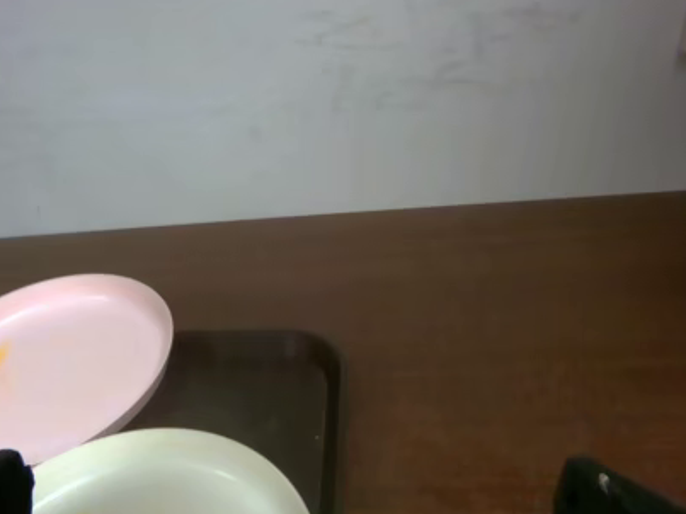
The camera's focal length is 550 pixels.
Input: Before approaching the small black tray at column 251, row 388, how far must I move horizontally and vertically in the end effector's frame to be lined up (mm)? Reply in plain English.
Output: To center the small black tray at column 251, row 388 on the tool axis, the gripper moves 27 mm left and 150 mm down.
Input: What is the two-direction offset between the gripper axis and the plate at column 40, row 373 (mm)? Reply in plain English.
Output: To center the plate at column 40, row 373 on the tool axis, the gripper moves 181 mm left and 155 mm down.
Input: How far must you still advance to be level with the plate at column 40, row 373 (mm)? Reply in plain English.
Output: Depth-wise, along the approach, the plate at column 40, row 373 lies in front of the fingers by 258 mm.
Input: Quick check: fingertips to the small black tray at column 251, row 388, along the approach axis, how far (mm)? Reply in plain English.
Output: Projected onto the approach axis, the distance from the fingertips to the small black tray at column 251, row 388 comes to 235 mm.
